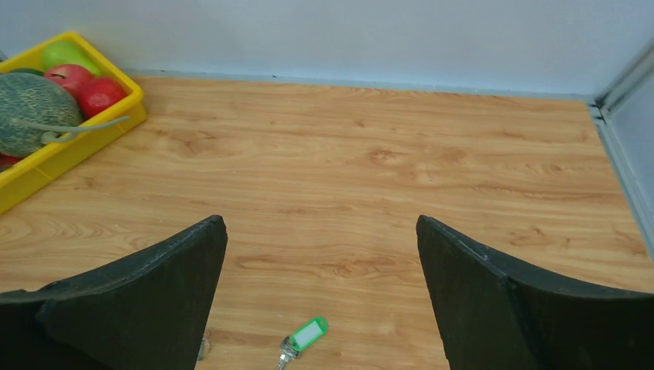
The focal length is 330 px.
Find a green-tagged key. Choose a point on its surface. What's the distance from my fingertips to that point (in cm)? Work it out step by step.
Where the fingertips would meet: at (310, 223), depth ~ 14.9 cm
Green-tagged key: at (303, 338), depth ~ 38.8 cm
Forward = object depth - fingertip depth = 38.8 - 14.9 = 23.9 cm
Right of the fingertips ~ -1.8 cm
Down from the fingertips ~ 16.5 cm
Total distance = sqrt(forward**2 + right**2 + down**2) = sqrt(23.9**2 + (-1.8)**2 + 16.5**2) = 29.1 cm
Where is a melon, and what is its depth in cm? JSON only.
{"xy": [37, 102], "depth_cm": 44.3}
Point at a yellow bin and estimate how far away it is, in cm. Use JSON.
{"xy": [58, 157], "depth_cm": 48.8}
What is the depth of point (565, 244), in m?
0.449
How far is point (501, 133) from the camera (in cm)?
55.0
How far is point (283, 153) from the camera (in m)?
0.535
